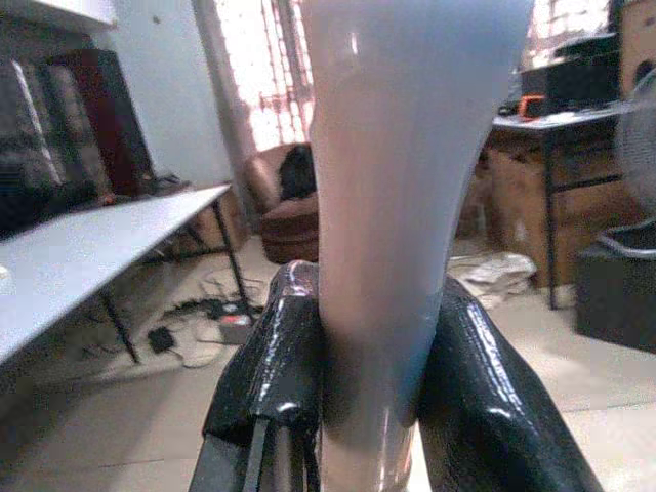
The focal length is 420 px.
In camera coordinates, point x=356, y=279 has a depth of 6.2 centimetres.
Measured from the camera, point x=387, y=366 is 6.8 centimetres away.
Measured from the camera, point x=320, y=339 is 7.2 centimetres away.
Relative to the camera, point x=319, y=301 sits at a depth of 7.4 centimetres.
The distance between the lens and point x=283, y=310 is 7.4 centimetres.
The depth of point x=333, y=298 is 6.8 centimetres.
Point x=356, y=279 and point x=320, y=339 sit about 1.6 centimetres from each other.
